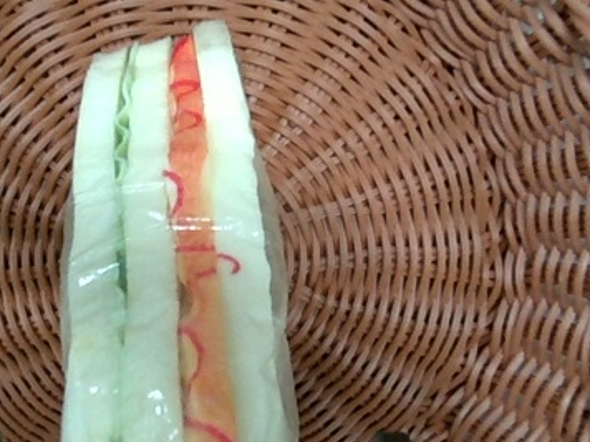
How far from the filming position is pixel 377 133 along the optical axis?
0.737ft

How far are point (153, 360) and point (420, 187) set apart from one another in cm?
12.6

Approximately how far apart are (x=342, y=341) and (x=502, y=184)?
3.14 inches

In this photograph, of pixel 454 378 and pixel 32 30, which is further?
pixel 454 378

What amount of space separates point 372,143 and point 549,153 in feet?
0.185

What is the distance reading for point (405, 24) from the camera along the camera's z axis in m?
0.224

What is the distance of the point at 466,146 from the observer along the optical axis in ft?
0.754

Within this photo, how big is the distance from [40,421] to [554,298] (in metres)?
0.190

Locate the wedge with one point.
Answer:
(169, 313)

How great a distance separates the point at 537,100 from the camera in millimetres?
208

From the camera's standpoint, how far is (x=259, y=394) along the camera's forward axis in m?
0.138

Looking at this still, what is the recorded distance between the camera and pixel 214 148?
6.23 inches

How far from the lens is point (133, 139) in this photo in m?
0.161

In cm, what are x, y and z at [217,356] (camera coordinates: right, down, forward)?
(-1.7, 3.0, 13.8)

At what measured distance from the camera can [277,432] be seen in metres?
0.137

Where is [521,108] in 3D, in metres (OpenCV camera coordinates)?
(0.072, -0.036, 0.214)

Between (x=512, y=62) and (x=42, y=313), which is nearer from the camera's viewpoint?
(x=512, y=62)
